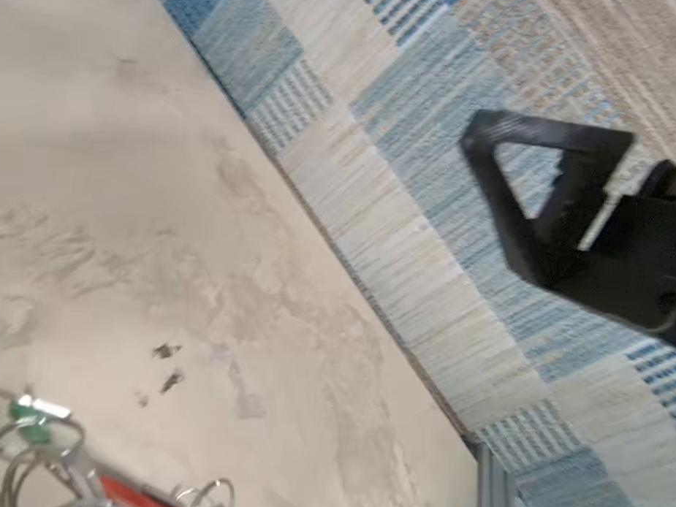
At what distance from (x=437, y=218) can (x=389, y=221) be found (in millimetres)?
58

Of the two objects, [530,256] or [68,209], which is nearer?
[530,256]

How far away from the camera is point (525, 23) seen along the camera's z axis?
59.5 centimetres

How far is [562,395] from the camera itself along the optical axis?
2.171 feet

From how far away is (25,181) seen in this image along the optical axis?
0.858ft

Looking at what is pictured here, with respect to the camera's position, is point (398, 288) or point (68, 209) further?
point (398, 288)

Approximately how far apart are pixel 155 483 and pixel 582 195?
23.0cm

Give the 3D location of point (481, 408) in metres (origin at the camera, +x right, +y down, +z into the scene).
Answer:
(0.178, 0.192, 0.689)

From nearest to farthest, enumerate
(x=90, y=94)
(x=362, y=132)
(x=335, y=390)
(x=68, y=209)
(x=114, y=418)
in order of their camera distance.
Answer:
(x=114, y=418), (x=68, y=209), (x=90, y=94), (x=335, y=390), (x=362, y=132)

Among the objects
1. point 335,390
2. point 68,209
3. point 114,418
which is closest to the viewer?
point 114,418

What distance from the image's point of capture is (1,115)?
0.273m

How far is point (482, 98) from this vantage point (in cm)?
61.9

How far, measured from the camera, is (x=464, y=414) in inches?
27.43

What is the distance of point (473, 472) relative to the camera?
0.594m

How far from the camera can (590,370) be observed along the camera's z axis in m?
0.647

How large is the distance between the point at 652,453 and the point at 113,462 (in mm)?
645

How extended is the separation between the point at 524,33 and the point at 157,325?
1.647ft

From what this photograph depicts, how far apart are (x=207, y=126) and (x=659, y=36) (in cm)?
44.9

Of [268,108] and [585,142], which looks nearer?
[585,142]

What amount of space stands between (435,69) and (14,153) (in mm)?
486

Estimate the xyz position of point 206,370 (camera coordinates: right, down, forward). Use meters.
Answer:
(-0.087, 0.071, 0.305)

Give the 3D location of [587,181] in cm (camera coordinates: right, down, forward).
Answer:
(10.0, -2.7, 23.7)

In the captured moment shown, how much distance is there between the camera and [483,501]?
57.9 centimetres
